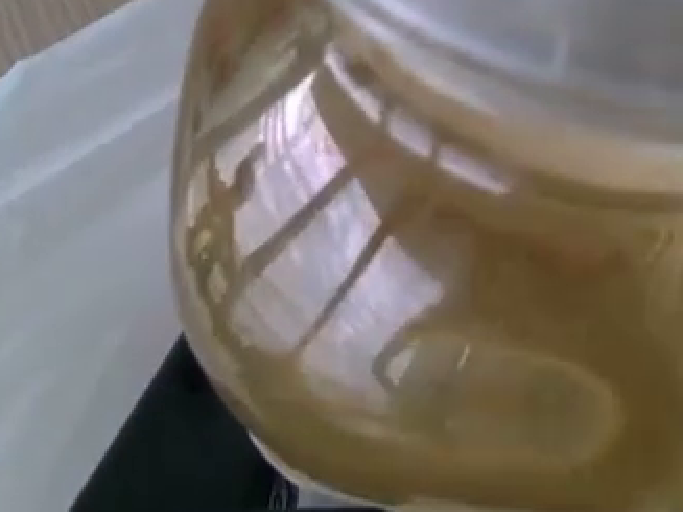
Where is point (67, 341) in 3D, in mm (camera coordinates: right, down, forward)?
(-70, 22, 188)

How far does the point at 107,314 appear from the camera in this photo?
0.190 meters

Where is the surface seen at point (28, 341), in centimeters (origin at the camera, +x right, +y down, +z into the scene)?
(-8.0, 2.2, 19.0)

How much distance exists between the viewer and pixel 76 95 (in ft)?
0.663

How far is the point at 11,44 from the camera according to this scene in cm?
27.8

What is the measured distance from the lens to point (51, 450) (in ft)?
0.586

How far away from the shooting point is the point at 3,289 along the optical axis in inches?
7.65

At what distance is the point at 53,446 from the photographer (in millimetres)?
179

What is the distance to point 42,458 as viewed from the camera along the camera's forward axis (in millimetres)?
178

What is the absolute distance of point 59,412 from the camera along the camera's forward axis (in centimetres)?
18.2

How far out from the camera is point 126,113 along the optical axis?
199 millimetres
